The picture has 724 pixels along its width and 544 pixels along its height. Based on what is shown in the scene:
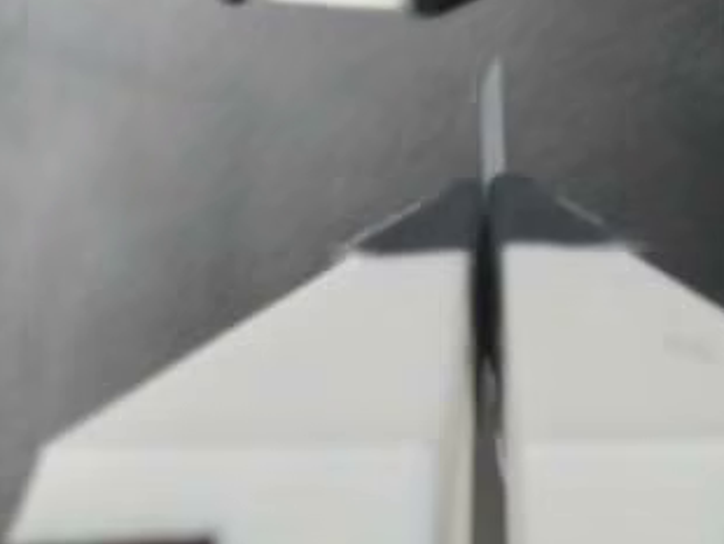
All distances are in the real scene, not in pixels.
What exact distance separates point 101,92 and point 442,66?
8.6cm

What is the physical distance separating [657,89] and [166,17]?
104 millimetres

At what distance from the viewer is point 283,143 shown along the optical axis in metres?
0.278

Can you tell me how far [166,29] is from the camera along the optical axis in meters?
0.286

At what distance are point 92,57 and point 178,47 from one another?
0.98 inches

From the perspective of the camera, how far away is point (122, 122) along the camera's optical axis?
0.304 m

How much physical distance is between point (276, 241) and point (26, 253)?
0.077 m

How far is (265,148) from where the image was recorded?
0.282 metres

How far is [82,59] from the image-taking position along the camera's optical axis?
0.998 feet

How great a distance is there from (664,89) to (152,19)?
10.9 cm

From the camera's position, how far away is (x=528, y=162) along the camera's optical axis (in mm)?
246

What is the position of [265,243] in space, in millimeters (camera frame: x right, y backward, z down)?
(-19, -290, -5)

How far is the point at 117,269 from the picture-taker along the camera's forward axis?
12.65 inches

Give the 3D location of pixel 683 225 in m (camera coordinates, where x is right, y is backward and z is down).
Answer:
(0.050, -0.232, -0.007)

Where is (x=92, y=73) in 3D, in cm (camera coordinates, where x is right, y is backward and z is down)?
(-5.4, -30.4, -4.0)

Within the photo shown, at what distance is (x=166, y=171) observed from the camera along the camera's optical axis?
11.85 inches

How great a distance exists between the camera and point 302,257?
11.23 inches

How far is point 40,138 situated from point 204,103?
5.1cm
